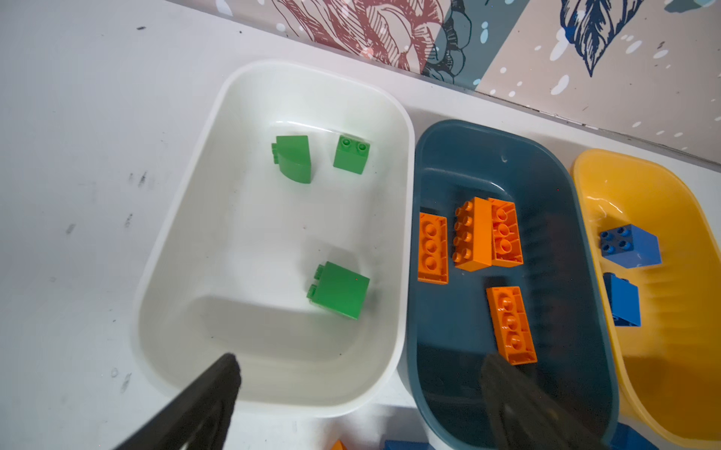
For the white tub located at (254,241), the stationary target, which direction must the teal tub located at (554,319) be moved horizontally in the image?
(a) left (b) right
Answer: (a)
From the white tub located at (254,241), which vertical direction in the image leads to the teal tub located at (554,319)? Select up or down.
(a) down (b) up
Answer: (a)
